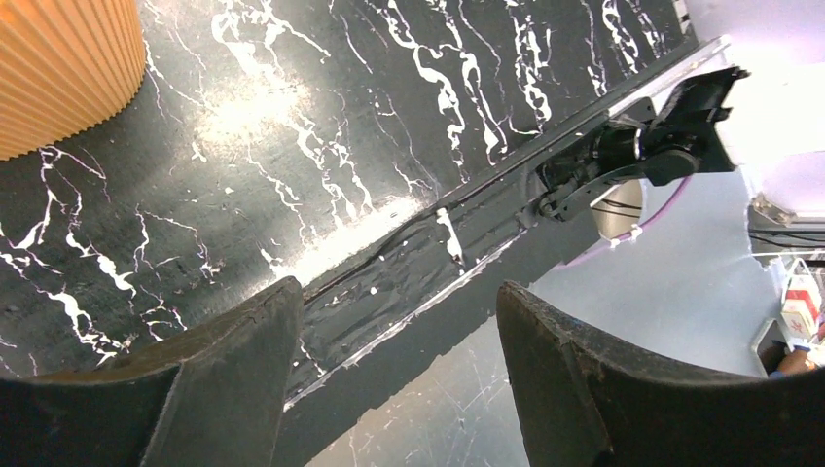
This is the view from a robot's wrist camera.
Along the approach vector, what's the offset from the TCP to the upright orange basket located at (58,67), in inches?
3.4 inches
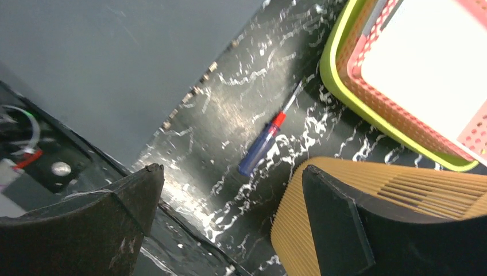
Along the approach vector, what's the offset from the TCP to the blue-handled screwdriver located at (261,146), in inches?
6.7 inches
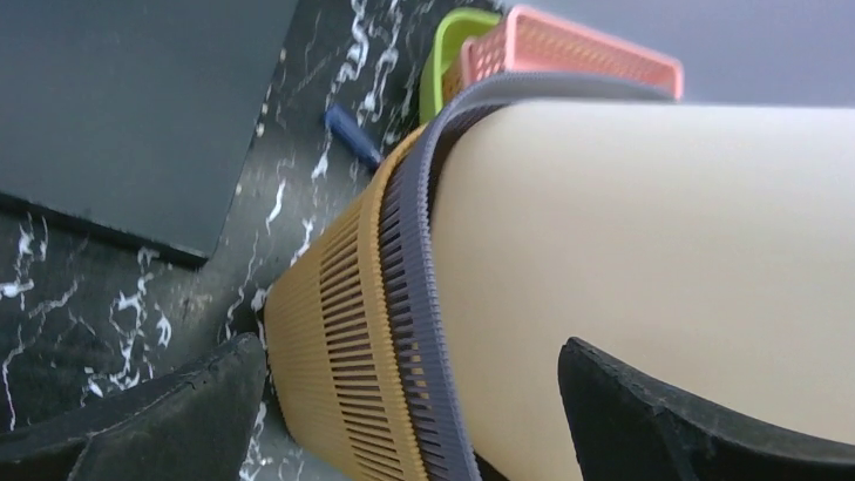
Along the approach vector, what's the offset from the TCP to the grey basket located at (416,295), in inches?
2.1 inches
